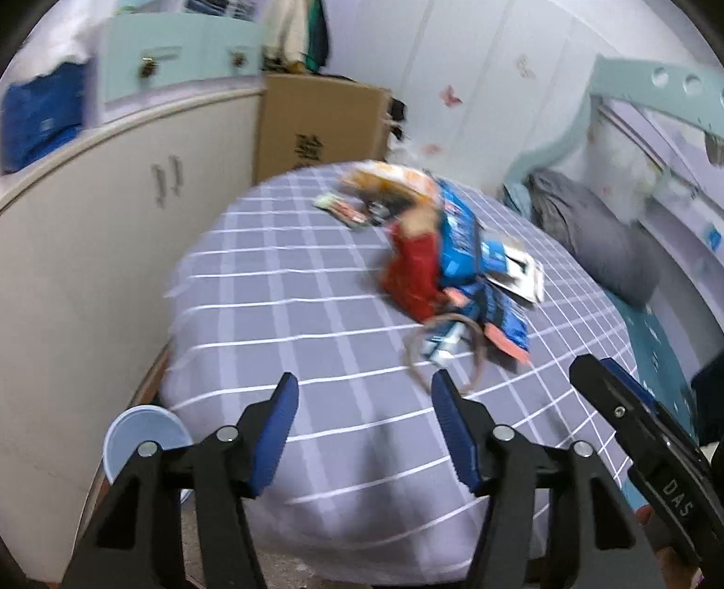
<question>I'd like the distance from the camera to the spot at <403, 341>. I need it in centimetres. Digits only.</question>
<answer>20.1</answer>
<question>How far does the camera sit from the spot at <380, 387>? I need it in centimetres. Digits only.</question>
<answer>17.0</answer>
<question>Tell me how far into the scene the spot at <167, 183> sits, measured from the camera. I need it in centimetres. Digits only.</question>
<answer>60.1</answer>
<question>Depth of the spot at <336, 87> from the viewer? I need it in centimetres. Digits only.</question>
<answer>79.0</answer>
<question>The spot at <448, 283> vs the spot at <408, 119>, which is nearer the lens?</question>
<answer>spot at <448, 283></answer>
